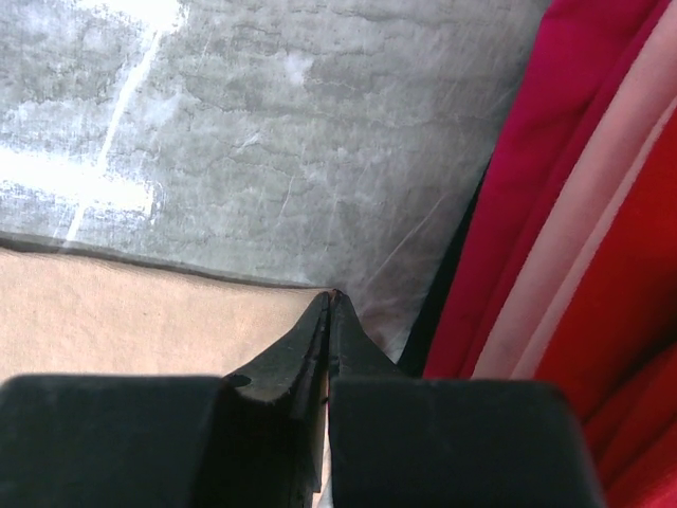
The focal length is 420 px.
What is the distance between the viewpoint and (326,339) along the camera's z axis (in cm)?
10.6

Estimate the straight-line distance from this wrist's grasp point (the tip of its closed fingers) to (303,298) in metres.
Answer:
0.011

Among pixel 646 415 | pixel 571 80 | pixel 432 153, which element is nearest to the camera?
pixel 646 415

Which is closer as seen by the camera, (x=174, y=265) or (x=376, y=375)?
(x=376, y=375)

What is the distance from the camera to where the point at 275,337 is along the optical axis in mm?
155

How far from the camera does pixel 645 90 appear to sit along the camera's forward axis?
8.3 centimetres

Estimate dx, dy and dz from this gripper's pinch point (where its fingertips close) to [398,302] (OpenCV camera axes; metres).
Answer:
(0.024, 0.000, 0.006)

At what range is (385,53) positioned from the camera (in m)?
0.116

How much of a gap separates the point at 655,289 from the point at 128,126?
5.27 inches

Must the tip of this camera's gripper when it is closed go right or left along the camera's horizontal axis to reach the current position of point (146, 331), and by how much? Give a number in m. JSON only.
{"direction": "left", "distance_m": 0.067}

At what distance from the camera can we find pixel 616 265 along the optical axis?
0.082 m

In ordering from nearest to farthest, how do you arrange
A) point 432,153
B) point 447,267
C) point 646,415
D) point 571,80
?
point 646,415, point 571,80, point 432,153, point 447,267

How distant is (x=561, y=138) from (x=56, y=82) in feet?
0.446

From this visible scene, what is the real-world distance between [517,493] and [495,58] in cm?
12.1

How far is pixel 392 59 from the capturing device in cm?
11.7

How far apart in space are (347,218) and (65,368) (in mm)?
118

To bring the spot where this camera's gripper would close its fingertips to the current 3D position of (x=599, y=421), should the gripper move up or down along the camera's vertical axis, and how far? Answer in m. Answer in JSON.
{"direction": "down", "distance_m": 0.019}

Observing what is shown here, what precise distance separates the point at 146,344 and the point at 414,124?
4.74 inches

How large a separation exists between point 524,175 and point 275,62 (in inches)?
3.02

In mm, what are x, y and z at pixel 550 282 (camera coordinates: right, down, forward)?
(50, 7, 102)

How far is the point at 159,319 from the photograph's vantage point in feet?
0.480

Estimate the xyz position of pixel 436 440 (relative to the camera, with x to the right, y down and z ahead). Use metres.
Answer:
(0.007, 0.014, 0.031)

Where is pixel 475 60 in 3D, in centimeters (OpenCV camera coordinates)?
(3.7, -5.5, 12.0)

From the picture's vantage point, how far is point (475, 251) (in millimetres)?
132

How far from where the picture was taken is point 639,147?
0.084 metres

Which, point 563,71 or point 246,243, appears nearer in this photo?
point 563,71

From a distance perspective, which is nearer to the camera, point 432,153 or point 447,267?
point 432,153
